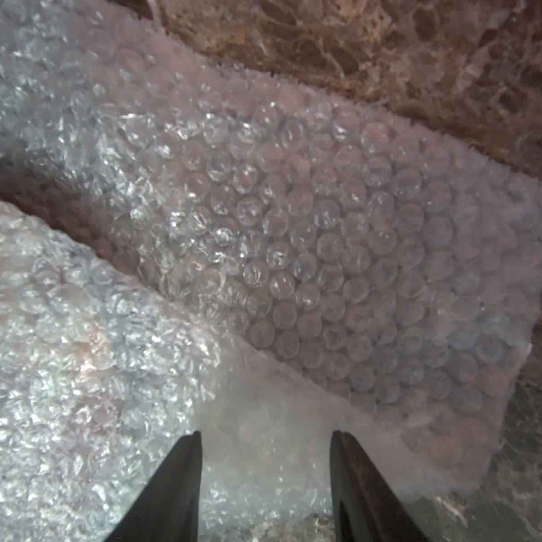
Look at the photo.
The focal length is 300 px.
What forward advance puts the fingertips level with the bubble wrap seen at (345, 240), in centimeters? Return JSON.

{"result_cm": 4.9}

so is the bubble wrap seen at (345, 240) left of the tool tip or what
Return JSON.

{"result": false}

